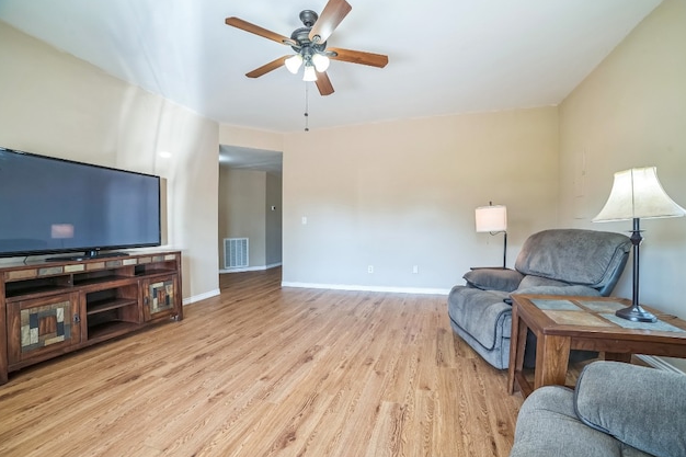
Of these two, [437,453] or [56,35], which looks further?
[56,35]

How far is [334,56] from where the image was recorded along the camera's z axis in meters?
2.08

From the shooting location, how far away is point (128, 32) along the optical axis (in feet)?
7.13

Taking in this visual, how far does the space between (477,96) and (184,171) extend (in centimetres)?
372

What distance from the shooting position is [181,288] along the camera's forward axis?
10.1 ft

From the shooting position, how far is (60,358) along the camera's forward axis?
2.20m

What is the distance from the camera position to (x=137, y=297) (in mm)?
2669

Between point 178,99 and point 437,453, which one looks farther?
point 178,99

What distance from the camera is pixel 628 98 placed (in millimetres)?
2256

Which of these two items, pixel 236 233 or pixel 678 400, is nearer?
pixel 678 400

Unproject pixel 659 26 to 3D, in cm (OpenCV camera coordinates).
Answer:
(219, -140, 194)

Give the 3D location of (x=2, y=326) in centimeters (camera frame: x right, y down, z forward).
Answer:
(-218, 62, 184)

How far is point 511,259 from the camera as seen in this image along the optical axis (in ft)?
12.5

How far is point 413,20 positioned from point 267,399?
273 centimetres

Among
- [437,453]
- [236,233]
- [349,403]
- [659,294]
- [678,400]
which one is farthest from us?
[236,233]

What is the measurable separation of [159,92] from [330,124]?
2190mm

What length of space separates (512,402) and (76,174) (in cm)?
357

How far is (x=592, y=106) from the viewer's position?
9.18 feet

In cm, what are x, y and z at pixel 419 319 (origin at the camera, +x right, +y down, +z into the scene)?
(83, 99, 308)

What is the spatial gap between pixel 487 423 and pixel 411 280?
274 cm

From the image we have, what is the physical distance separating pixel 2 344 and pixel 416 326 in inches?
123

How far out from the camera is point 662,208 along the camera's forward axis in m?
1.22

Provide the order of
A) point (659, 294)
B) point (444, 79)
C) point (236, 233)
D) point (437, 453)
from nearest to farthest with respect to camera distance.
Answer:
point (437, 453) < point (659, 294) < point (444, 79) < point (236, 233)
